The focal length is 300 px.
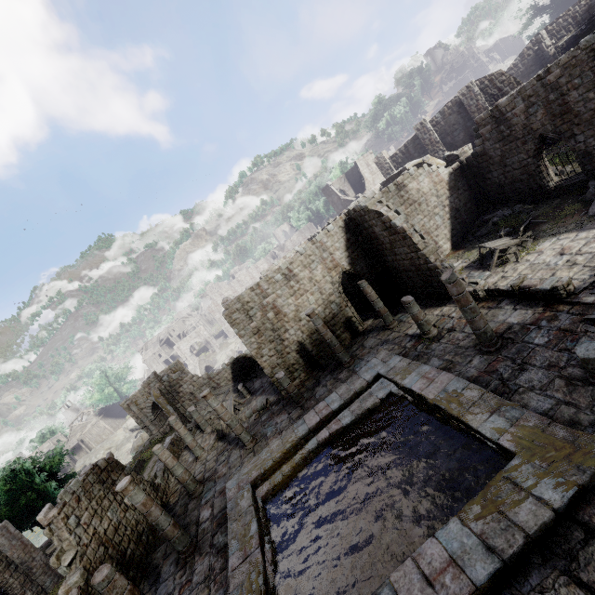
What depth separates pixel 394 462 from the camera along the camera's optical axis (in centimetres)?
977

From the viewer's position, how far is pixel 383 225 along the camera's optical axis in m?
16.8

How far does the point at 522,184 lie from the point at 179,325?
75040 millimetres

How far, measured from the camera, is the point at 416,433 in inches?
401

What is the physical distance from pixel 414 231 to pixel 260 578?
1523cm

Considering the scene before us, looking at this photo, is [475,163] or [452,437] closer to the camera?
[452,437]

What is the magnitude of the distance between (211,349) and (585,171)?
63723mm

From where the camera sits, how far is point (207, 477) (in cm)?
1631

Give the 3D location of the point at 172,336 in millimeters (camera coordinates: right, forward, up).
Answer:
(-31786, 75625, -9808)

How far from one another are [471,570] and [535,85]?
67.8 ft

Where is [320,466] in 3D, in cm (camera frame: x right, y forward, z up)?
(91, 1186, -673)

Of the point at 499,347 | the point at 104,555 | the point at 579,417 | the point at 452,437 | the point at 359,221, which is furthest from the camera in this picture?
the point at 359,221

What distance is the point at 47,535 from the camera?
11016 mm

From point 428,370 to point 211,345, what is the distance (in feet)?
198

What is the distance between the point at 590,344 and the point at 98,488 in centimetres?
1918

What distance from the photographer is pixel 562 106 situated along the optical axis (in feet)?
48.8

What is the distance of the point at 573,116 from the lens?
14820 millimetres

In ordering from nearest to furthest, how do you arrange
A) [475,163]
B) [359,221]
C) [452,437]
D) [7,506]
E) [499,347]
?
[452,437] → [499,347] → [359,221] → [475,163] → [7,506]

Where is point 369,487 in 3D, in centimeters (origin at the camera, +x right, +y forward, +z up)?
(232, 957, -612)

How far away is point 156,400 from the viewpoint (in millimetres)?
25375

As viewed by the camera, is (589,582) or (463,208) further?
(463,208)

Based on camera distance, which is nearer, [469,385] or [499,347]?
[469,385]

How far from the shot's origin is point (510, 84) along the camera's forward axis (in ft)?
78.3
